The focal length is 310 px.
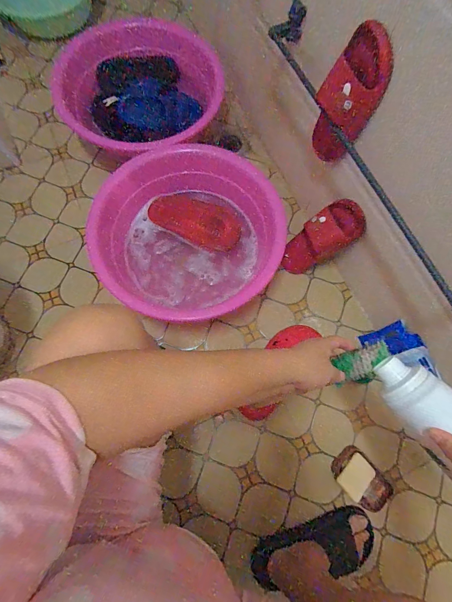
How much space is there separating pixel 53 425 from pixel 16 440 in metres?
0.026

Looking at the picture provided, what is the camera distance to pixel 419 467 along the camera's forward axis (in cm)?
69.2

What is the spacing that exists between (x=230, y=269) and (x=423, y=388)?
20.88 inches

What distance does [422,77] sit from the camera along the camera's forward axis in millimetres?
448

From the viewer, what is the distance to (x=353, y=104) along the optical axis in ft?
1.758

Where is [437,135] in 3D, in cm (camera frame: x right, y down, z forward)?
(31.1, -24.4, 45.9)

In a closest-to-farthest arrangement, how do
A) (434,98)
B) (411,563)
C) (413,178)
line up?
(434,98)
(413,178)
(411,563)

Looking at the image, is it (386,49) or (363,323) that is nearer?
(386,49)

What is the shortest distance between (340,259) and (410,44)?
17.63 inches

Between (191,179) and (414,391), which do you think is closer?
(414,391)

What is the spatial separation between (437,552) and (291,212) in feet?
2.865

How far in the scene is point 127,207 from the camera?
811mm

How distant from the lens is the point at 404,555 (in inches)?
25.70

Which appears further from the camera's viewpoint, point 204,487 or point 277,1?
point 277,1

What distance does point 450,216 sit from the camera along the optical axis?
490 millimetres

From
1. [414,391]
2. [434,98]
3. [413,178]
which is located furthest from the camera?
[413,178]

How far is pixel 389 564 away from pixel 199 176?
39.57 inches

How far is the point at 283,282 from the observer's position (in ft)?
2.728

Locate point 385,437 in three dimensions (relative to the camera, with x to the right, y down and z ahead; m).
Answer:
(0.363, 0.310, 0.709)

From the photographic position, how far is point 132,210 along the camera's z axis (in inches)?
32.27

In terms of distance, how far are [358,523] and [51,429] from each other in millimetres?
699

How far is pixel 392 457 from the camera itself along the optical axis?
2.284 ft

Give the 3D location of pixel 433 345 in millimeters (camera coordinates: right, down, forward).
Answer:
(417, 89, 628)
